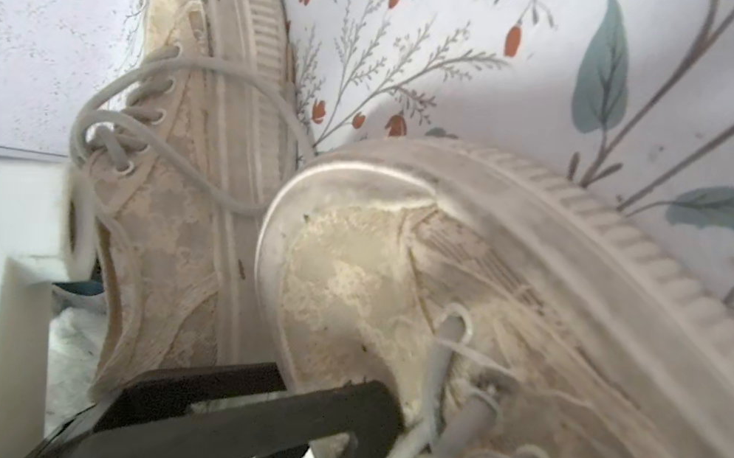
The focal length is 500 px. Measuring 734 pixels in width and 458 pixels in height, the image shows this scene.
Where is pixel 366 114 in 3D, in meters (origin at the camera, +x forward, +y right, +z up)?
(0.205, -0.001, 0.043)

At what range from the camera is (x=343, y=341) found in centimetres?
14.8

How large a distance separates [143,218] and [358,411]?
0.402 feet

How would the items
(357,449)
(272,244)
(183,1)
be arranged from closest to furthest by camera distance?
(357,449) < (272,244) < (183,1)

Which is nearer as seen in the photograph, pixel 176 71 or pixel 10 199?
pixel 10 199

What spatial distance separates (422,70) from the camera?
181 millimetres

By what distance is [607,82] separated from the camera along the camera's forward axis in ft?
0.425

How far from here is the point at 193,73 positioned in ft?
0.735

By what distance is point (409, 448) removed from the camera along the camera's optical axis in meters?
0.131

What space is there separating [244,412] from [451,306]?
0.184ft

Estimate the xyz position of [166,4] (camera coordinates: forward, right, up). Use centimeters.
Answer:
(26.2, -10.5, 10.9)

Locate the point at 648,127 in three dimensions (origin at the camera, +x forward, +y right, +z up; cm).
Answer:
(12.1, 6.7, 2.2)

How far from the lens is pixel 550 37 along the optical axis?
14.3 centimetres

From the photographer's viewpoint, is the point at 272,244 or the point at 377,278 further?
the point at 272,244

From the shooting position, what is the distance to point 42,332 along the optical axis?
13.8 centimetres

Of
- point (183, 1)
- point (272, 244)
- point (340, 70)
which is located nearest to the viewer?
point (272, 244)

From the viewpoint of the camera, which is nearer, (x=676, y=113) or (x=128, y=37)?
(x=676, y=113)

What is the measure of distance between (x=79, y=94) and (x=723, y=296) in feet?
2.543

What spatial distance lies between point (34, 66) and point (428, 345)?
0.700m

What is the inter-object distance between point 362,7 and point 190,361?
15.3cm

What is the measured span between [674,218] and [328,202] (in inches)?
3.28

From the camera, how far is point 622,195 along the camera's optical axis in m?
0.125

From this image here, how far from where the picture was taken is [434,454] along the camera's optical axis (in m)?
0.123
